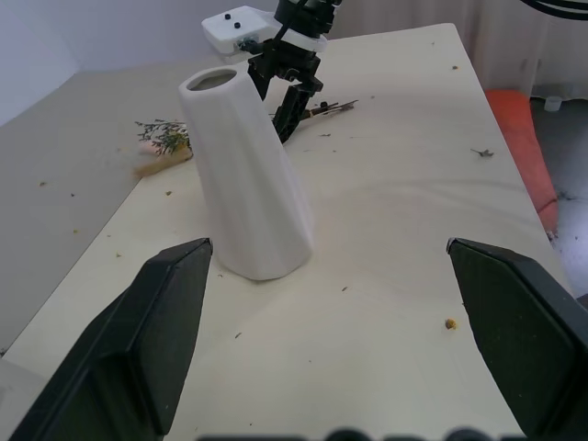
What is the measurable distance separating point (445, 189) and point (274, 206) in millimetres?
160

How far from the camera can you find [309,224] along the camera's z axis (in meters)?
0.277

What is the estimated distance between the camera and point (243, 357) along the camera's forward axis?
230 mm

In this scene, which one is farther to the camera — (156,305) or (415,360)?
(415,360)

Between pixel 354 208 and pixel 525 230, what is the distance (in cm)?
12.8

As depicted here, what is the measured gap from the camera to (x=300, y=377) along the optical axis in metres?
0.213

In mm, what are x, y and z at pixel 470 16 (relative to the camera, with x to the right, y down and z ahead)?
(634, -741, 1286)

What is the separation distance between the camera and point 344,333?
228 mm

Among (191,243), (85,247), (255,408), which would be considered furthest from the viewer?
(85,247)

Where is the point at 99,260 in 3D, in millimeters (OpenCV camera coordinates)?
(-177, 35, 328)

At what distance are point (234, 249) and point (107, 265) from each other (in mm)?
143

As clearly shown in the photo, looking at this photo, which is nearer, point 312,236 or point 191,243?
point 191,243

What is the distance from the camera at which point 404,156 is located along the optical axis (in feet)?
1.160

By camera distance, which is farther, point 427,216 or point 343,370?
point 427,216

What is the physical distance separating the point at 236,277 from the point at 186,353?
200 mm

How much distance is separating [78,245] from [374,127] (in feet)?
1.082

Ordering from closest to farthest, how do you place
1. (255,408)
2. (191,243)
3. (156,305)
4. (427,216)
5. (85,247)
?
(156,305)
(191,243)
(255,408)
(427,216)
(85,247)

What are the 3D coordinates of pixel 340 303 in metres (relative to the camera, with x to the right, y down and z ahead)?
(0.031, 0.055, 0.244)

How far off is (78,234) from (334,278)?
10.59 inches

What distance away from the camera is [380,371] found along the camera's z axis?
206 millimetres

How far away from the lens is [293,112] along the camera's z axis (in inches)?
15.38

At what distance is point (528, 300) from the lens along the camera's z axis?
6.9cm

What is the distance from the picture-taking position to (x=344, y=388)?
20.3 centimetres
